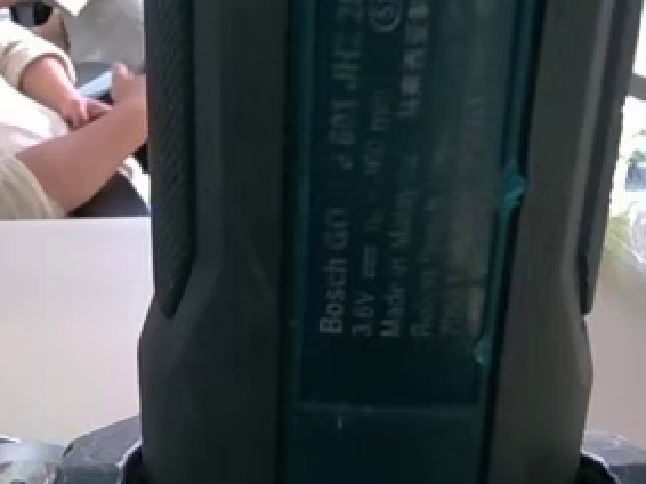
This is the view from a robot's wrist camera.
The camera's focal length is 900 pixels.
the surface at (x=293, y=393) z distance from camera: 6.1 cm
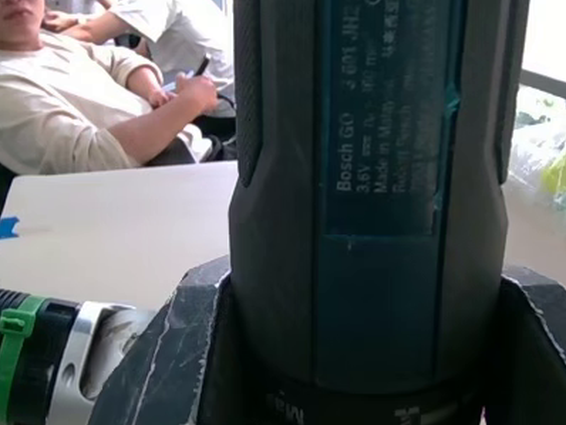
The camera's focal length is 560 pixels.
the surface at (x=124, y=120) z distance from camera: 102.3 cm
